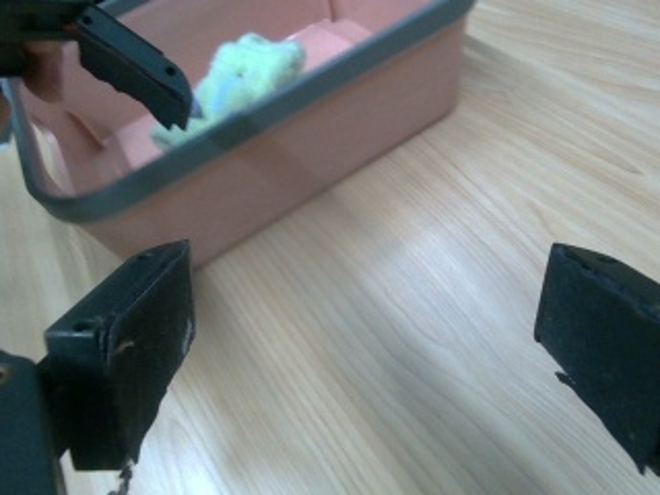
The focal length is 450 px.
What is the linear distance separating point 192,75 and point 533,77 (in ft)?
0.866

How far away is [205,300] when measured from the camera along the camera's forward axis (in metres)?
0.263

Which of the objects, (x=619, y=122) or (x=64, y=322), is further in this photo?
(x=619, y=122)

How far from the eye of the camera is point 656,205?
241 mm

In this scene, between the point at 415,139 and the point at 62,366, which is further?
the point at 415,139

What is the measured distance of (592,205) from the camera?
248mm

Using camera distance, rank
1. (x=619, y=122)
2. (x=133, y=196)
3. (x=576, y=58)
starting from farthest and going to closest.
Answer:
(x=576, y=58) → (x=619, y=122) → (x=133, y=196)

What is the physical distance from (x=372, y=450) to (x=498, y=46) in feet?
0.991

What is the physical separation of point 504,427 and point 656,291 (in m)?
0.142

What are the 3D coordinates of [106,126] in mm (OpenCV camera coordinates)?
(-182, -98, 358)

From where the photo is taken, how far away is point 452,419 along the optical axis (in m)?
0.201

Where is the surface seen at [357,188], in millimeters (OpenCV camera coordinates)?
(18, -38, 288)

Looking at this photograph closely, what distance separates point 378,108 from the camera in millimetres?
262

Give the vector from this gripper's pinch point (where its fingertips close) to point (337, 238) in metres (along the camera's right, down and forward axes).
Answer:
(-0.002, -0.012, 0.156)

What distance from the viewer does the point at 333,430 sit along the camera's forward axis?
8.19 inches

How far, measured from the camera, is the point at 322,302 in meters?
0.246

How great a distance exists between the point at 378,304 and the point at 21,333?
0.728ft

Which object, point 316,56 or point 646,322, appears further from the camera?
point 316,56

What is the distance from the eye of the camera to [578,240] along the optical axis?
238 millimetres

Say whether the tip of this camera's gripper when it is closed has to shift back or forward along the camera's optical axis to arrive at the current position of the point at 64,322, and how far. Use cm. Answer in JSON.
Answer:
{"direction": "back", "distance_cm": 4.8}

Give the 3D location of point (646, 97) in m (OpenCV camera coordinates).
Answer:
(0.199, -0.094, 0.284)

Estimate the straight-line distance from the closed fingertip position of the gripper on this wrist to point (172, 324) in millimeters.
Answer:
46

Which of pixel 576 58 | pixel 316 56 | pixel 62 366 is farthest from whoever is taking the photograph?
pixel 316 56

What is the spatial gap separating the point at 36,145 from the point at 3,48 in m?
0.114

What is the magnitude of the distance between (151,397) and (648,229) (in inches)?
9.96

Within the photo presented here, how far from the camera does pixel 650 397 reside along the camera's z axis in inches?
2.71

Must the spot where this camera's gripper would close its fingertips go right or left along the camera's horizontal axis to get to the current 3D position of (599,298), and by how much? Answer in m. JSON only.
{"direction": "right", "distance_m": 0.041}
